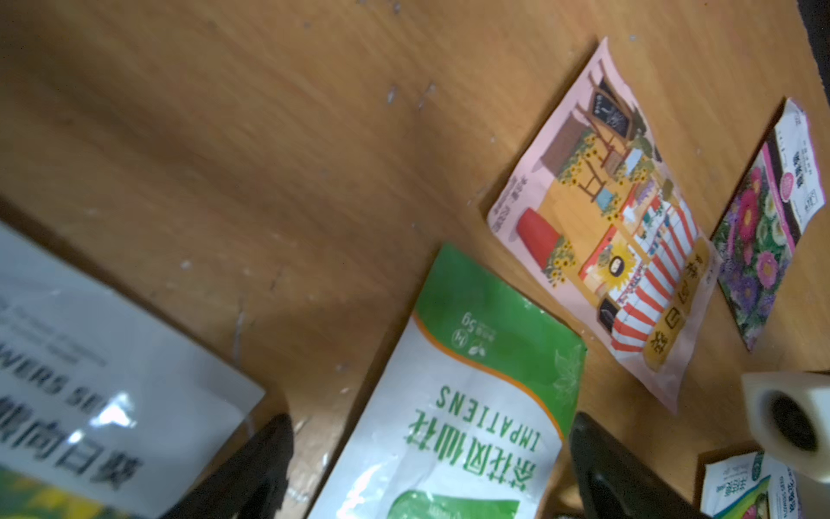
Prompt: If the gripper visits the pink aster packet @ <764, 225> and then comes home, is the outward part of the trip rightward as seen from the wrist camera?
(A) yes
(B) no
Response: A

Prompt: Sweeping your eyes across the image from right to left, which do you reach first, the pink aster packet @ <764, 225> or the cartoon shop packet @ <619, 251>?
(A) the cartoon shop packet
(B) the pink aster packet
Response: B

